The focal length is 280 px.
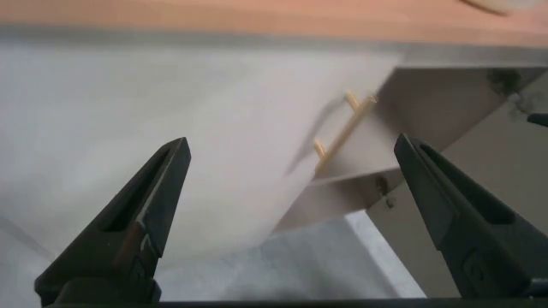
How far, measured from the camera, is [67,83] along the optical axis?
0.526 ft

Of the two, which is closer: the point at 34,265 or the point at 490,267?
the point at 490,267

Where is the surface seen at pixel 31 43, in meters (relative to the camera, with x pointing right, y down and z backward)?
(-0.118, -0.056, -0.136)

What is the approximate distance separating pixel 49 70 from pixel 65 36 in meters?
0.025

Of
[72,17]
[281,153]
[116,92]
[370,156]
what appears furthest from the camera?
[370,156]

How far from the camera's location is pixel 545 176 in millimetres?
501

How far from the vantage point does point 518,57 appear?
1.222ft

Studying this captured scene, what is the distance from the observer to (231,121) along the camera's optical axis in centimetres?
25.1

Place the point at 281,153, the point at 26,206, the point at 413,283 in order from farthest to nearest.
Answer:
the point at 413,283
the point at 281,153
the point at 26,206

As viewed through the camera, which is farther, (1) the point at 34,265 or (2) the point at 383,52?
(1) the point at 34,265

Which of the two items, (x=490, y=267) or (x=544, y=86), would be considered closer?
(x=490, y=267)

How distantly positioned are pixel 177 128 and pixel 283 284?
28.36 inches

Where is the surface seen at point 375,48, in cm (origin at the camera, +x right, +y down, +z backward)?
(9.0, -9.5, -24.3)

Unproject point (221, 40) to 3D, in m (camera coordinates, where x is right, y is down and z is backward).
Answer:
(-0.032, -0.072, -0.173)

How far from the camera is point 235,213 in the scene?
0.479 metres

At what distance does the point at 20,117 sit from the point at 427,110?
0.742m

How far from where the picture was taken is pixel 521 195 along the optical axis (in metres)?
0.537

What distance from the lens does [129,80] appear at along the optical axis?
174 mm

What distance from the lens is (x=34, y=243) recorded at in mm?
306

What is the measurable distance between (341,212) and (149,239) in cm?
84.1

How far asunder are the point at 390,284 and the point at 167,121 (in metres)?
0.947

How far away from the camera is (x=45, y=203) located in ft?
0.827

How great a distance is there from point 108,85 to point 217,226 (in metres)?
0.371
